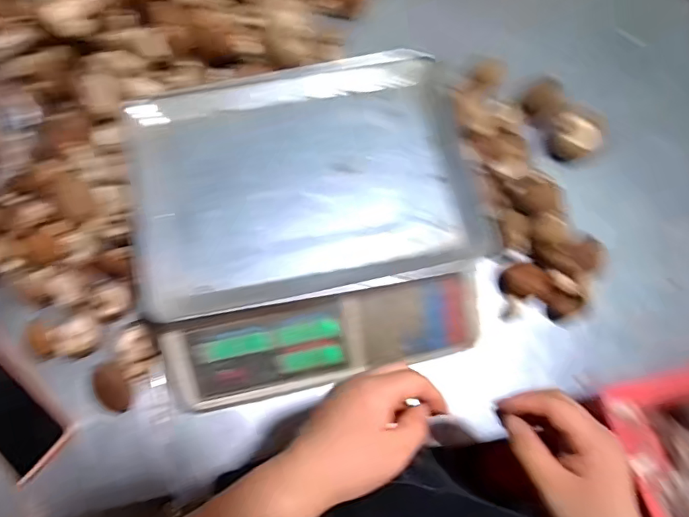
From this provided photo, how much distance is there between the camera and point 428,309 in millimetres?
526

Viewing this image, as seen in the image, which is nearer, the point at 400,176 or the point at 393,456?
the point at 393,456

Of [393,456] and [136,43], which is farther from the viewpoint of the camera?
[136,43]

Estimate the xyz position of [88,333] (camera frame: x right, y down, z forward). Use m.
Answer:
(-0.277, 0.081, 0.519)

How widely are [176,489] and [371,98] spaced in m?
0.467

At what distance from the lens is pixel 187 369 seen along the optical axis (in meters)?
0.486

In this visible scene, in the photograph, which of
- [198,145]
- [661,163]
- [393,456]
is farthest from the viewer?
[661,163]

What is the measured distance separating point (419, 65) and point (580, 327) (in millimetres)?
347

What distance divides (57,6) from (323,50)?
31.0 centimetres

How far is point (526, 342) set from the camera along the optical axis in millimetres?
616

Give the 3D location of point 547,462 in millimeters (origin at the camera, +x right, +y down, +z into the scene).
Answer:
(140, 141, 359)

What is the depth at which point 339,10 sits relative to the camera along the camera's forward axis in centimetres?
68.6

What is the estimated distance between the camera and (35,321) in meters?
0.496

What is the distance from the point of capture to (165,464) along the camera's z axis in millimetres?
528

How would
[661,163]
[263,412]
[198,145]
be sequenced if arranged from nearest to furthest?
[198,145] < [263,412] < [661,163]

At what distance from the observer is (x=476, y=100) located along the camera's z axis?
24.90 inches

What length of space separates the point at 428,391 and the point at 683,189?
51.9cm

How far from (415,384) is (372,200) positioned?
215mm

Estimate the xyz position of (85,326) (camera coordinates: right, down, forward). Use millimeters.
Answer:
(-280, 74, 519)

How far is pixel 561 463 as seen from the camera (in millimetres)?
359

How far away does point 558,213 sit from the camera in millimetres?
594

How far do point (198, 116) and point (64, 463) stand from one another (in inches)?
15.27

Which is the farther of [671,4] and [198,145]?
[671,4]
